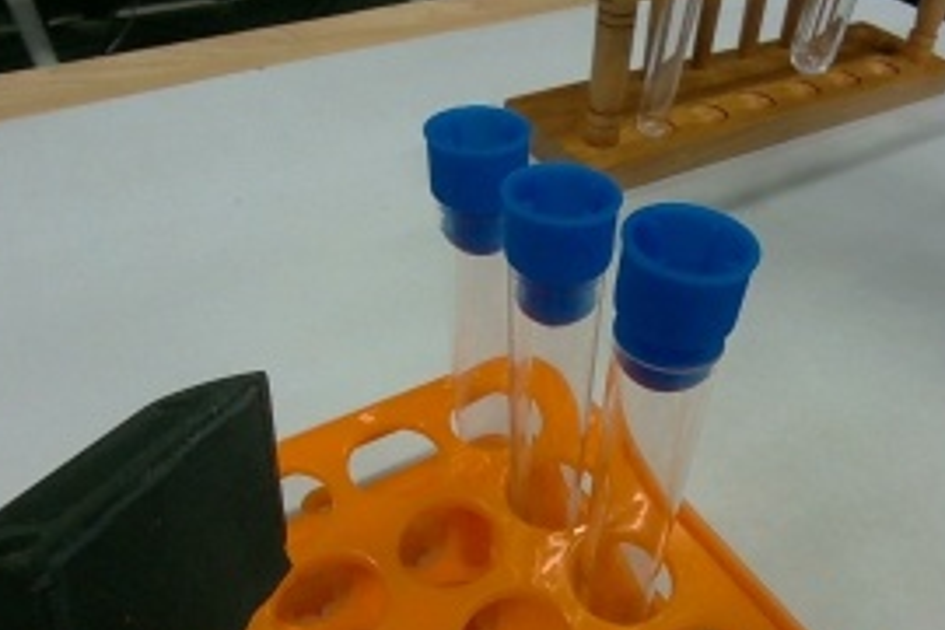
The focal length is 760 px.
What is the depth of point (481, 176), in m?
0.114
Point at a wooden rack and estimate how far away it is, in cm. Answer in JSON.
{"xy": [750, 103], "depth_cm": 35.7}
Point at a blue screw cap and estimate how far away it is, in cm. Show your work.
Position in the image: (477, 138)
Opposite edges: (477, 106), (477, 253)
Span in pixels = 253 - 106 = 147 px
True span: about 2.3 cm
Distance = focal length * true span / span in pixels = 760 * 2.3 / 147 = 11.9 cm
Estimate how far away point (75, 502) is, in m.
0.060
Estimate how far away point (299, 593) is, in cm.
13.3
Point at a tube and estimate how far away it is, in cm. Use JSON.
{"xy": [687, 260], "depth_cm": 9.1}
